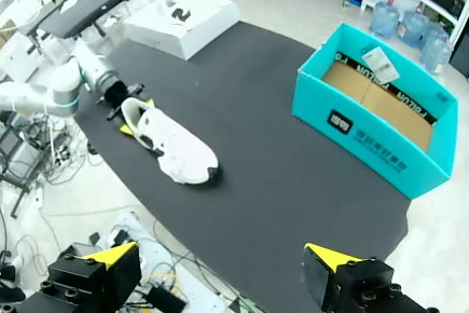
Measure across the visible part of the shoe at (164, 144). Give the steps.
True size ≈ 8.7 cm
Edges: (156, 155), (179, 125)
Size in pixels = √((179 - 156)² + (155 - 125)²) = 38 px
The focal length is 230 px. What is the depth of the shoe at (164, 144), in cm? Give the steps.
Distance = focal length × true size / size in pixels = 230 × 8.7 / 38 = 52.7 cm
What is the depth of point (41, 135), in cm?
164.7
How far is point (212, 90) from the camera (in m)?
0.635
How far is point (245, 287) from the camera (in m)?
0.427
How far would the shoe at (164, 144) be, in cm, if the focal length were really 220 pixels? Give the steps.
Distance = focal length × true size / size in pixels = 220 × 8.7 / 38 = 50.4 cm
